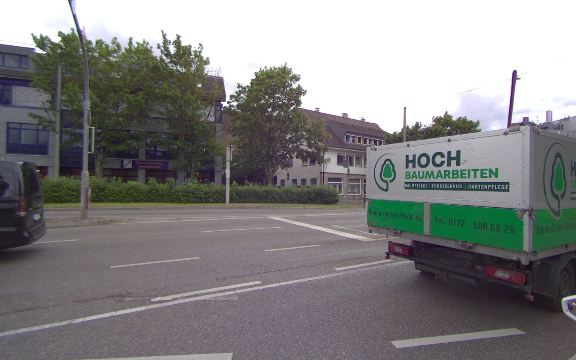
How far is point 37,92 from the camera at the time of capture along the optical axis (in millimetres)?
24682

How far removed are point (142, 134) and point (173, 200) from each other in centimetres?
1469

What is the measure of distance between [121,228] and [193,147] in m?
19.0

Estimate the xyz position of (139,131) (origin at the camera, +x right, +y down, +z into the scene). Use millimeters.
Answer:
(-13727, -4470, 26939)

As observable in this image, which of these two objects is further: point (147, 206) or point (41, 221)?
point (147, 206)

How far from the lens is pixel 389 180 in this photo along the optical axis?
3.33m

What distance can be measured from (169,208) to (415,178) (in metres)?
14.5

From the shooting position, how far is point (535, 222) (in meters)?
3.02

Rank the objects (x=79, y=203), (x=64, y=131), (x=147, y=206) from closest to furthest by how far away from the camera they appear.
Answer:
(x=79, y=203), (x=147, y=206), (x=64, y=131)

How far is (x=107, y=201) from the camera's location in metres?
16.1

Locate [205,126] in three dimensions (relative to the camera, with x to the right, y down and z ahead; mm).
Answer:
(-7667, -4874, 26759)

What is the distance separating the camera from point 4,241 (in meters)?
5.20

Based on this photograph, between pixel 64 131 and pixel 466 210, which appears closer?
pixel 466 210

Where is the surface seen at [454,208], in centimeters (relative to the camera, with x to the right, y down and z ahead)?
(153, 24, 275)

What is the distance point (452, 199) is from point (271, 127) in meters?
31.1

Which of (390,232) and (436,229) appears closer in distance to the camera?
(436,229)

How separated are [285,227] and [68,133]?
28850mm

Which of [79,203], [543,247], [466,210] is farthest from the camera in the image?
[79,203]

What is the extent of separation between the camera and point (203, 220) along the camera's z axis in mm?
11442

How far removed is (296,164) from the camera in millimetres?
40772

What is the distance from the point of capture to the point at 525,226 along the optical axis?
2923 millimetres

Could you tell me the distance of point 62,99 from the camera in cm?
2439

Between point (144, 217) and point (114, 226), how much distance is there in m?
2.38
